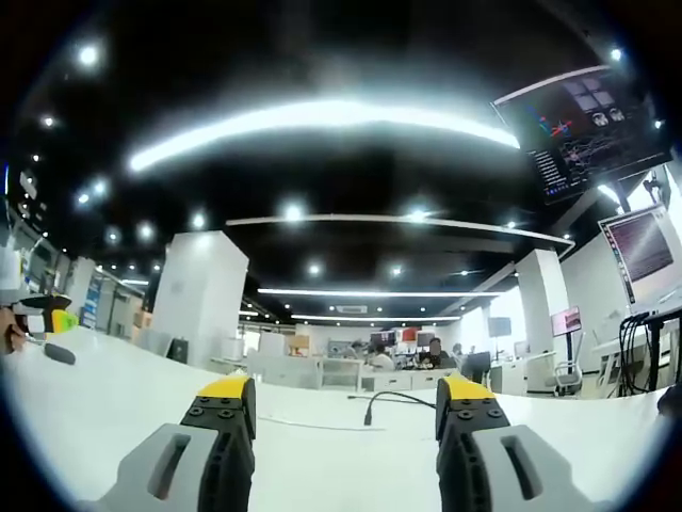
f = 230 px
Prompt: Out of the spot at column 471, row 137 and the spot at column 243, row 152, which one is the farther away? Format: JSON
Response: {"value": "spot at column 243, row 152"}

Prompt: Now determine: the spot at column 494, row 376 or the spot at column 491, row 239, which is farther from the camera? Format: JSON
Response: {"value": "spot at column 491, row 239"}

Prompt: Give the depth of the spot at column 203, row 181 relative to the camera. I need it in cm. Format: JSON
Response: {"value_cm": 254}

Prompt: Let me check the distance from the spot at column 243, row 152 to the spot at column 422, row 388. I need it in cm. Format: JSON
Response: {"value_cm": 330}

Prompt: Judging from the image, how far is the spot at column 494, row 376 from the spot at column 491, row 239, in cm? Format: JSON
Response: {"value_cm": 230}

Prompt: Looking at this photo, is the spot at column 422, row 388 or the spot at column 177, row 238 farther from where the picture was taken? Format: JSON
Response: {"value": "spot at column 177, row 238"}

